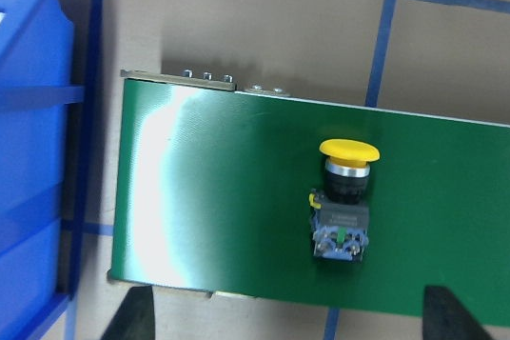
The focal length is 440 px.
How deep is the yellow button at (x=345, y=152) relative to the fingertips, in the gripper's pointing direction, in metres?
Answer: 0.143 m more.
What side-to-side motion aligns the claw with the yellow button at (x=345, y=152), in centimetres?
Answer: Probably 4.6 cm to the right.
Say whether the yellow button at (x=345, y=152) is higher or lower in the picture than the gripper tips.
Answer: The yellow button at (x=345, y=152) is higher in the picture.
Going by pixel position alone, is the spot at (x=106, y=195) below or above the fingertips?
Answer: The spot at (x=106, y=195) appears above the fingertips in the frame.
